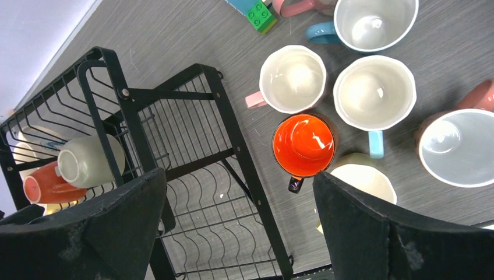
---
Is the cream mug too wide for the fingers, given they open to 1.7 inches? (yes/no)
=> Yes
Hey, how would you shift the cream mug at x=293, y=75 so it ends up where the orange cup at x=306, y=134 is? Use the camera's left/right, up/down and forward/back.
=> 1.1 inches to the right; 2.8 inches down; 2.1 inches forward
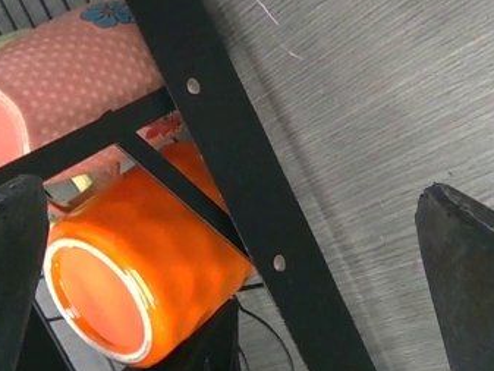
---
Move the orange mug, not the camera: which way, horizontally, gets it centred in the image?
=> Right
